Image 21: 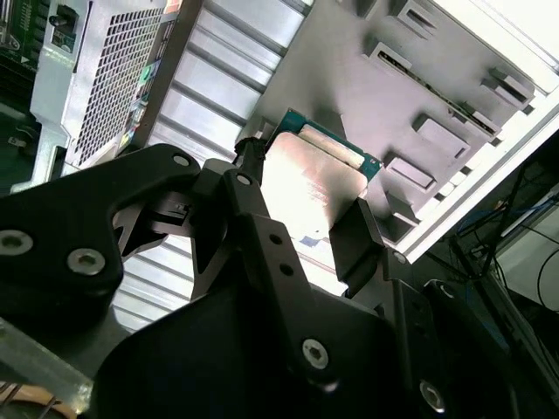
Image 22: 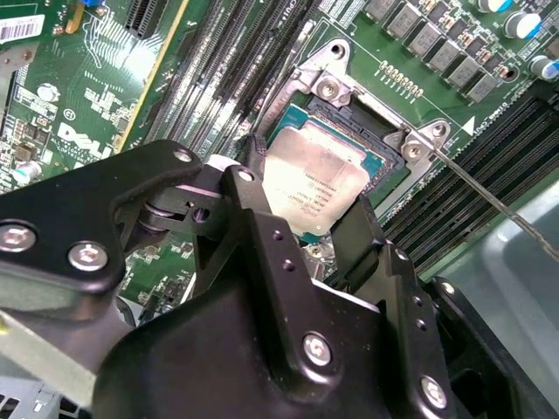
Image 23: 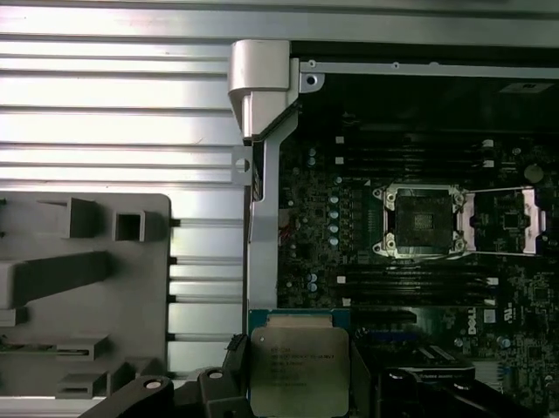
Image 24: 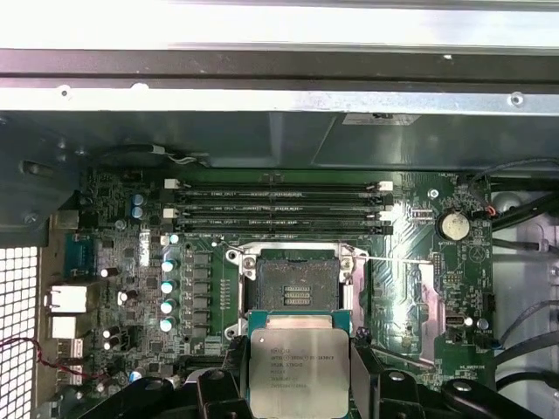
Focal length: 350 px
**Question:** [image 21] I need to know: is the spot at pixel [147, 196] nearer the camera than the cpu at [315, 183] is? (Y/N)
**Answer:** Y

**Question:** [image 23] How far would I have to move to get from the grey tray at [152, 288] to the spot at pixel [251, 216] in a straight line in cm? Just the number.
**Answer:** 20

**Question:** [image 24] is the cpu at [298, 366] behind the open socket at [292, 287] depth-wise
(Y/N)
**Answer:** N

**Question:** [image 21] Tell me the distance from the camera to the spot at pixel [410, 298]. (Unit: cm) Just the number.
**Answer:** 10

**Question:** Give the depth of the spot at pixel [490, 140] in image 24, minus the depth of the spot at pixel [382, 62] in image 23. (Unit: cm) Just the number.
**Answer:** -3

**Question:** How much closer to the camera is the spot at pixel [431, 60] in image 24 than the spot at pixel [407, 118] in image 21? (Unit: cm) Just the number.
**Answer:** 24

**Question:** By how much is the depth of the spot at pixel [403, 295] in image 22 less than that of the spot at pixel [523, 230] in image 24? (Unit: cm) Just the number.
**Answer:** 17

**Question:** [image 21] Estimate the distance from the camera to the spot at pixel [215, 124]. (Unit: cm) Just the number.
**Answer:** 36

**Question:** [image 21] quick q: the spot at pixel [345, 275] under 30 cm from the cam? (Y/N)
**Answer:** Y

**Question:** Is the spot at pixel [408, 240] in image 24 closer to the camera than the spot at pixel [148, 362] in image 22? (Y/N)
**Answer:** N

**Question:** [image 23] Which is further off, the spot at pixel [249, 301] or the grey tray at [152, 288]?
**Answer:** grey tray at [152, 288]

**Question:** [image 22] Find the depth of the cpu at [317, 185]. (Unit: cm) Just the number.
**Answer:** 15

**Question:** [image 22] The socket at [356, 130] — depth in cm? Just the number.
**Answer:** 15

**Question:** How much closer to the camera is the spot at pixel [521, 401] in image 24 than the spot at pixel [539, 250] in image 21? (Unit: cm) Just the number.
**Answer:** 105

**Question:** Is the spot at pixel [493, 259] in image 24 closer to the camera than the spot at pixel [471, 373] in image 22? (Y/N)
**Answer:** N

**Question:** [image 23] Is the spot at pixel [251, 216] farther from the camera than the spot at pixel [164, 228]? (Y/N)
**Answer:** N

